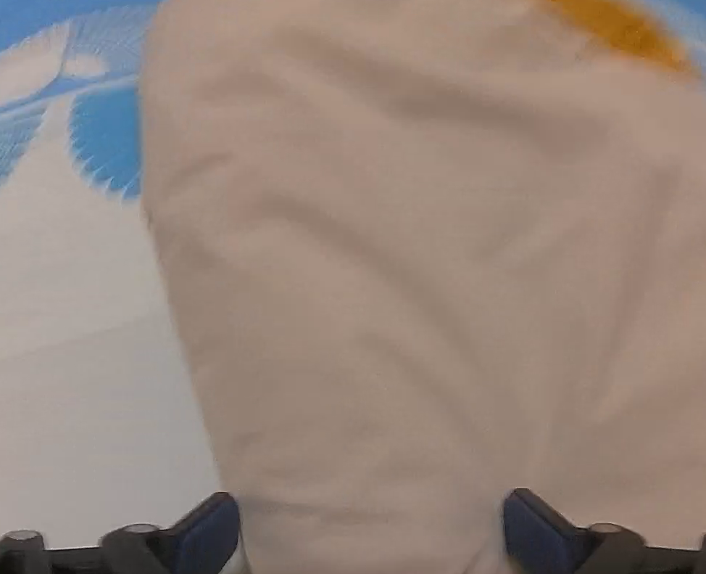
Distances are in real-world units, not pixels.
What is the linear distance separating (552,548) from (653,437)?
69 mm

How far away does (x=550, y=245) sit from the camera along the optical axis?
167mm

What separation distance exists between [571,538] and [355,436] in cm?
5.8

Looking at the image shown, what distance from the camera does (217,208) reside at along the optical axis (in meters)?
0.17

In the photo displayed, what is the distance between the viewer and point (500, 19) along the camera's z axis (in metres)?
0.22

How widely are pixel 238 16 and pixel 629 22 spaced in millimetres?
231

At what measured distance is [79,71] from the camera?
37.2 centimetres

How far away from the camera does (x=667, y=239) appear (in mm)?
179

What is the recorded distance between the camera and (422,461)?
12.8 cm

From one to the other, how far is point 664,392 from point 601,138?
10.1cm

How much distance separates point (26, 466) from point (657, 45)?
40.9 cm

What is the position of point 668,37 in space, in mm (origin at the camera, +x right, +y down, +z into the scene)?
(201, -173, 284)

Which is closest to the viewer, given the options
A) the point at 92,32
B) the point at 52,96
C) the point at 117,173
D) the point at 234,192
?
the point at 234,192

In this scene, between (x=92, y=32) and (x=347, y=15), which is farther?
(x=92, y=32)

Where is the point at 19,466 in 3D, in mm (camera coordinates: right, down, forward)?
(-147, 72, 194)

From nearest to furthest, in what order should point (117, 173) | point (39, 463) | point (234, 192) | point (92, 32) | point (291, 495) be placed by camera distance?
point (291, 495) → point (234, 192) → point (39, 463) → point (117, 173) → point (92, 32)

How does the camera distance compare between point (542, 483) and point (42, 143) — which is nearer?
point (542, 483)

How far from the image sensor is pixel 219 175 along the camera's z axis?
171mm

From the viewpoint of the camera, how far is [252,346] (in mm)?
143

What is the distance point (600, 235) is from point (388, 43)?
10.6 cm

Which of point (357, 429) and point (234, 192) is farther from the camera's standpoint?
point (234, 192)

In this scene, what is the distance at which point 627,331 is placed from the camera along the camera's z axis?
0.521ft

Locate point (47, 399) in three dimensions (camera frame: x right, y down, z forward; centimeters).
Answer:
(-13.9, 4.6, 21.3)
